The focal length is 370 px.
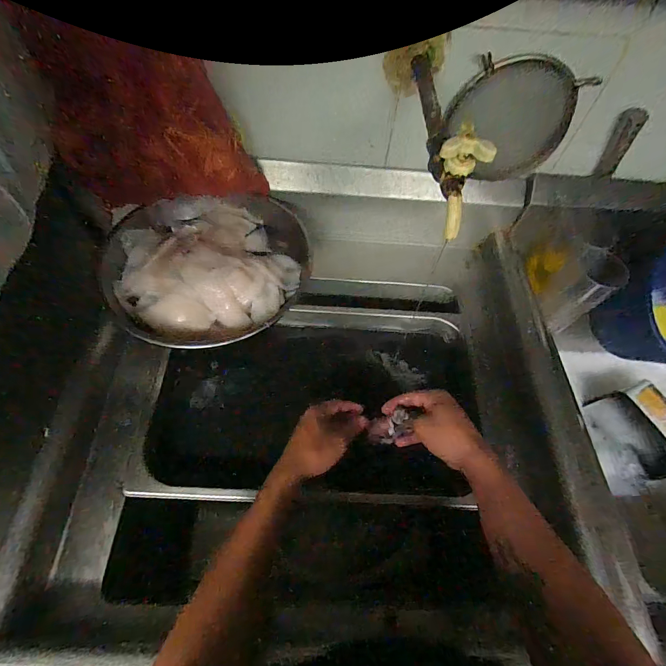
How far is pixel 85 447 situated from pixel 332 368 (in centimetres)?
39.0

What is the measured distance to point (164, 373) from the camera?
0.57 metres

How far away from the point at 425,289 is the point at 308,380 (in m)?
0.28

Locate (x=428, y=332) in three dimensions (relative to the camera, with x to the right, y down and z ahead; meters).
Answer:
(0.174, -0.001, 0.678)

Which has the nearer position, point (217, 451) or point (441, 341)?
point (217, 451)

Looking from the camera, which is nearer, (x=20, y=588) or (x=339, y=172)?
(x=20, y=588)

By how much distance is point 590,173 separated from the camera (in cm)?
64.8

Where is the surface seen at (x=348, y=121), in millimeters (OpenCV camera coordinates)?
(26, -349, 618)

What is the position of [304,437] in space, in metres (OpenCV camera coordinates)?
(-0.036, 0.131, 0.473)

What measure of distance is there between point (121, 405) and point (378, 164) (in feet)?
1.84

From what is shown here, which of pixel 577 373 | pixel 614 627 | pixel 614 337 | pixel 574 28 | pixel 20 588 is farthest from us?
pixel 577 373

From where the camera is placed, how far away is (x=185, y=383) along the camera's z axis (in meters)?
0.59

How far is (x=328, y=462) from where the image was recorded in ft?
1.52

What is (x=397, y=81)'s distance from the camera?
564 mm

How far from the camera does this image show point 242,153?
619mm

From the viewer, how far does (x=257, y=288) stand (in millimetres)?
580

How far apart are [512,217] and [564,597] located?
1.948 ft

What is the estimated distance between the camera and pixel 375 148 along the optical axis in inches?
24.92

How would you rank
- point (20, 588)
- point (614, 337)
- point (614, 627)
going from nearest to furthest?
point (614, 627) → point (20, 588) → point (614, 337)

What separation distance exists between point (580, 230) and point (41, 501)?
0.95 meters

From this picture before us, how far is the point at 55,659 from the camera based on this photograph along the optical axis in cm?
42.7

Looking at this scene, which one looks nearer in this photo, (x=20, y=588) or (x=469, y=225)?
(x=20, y=588)

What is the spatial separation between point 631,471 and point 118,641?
3.216 ft
